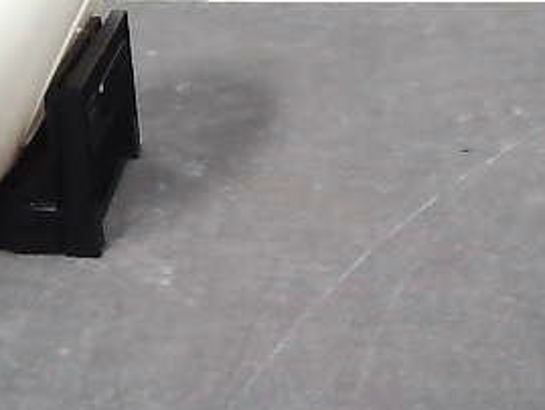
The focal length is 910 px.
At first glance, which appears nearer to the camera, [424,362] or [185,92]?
[424,362]

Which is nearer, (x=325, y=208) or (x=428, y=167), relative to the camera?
(x=325, y=208)

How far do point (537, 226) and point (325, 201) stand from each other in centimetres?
10.2

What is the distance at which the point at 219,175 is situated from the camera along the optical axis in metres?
0.485

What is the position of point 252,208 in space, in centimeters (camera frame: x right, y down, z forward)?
(-1.0, 0.2, 45.2)

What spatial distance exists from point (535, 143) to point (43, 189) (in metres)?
0.271

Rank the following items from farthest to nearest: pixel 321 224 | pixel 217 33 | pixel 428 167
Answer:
pixel 217 33 → pixel 428 167 → pixel 321 224

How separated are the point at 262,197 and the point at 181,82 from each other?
0.558ft

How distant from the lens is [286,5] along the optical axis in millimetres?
756

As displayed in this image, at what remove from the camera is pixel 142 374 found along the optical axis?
33.6cm

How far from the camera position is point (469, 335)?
1.169ft

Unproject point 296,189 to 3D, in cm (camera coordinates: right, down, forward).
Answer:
(1.2, -0.8, 46.9)

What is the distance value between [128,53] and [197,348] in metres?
0.192

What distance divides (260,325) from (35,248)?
0.386 ft

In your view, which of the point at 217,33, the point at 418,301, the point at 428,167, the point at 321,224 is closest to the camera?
the point at 418,301

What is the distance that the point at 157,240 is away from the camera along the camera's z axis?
42.4 cm

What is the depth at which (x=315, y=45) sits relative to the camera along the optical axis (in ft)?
2.186

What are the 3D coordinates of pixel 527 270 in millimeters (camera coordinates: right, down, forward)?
(111, 29, 397)

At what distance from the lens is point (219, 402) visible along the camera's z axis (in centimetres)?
32.2

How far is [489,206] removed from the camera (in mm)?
451

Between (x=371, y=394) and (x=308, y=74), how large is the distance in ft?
1.083

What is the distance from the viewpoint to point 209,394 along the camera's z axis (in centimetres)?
32.5

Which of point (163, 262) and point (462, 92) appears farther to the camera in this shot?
point (462, 92)
